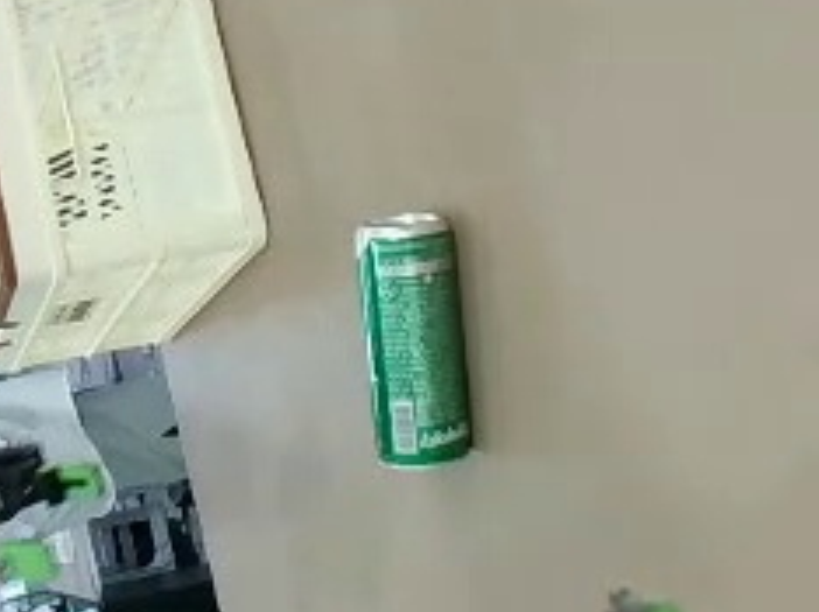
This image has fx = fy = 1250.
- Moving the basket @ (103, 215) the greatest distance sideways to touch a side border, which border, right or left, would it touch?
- right
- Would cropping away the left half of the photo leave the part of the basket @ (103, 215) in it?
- no
